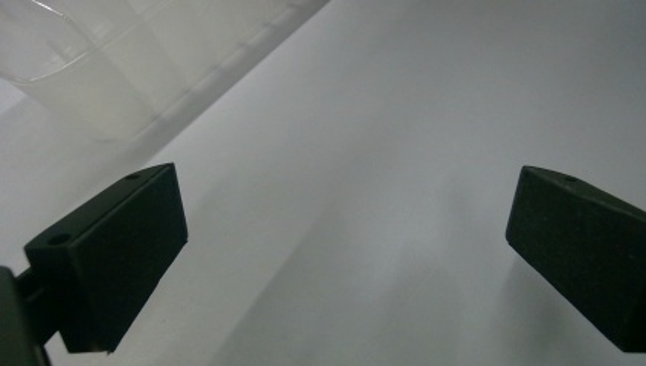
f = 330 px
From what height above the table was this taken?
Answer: It's 12.1 centimetres up.
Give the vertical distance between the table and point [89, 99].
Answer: Its height is 3.3 centimetres.
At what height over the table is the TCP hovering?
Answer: The drop is 2.4 centimetres.
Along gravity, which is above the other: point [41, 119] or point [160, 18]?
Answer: It's point [160, 18].
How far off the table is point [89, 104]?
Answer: Its height is 3.0 centimetres.
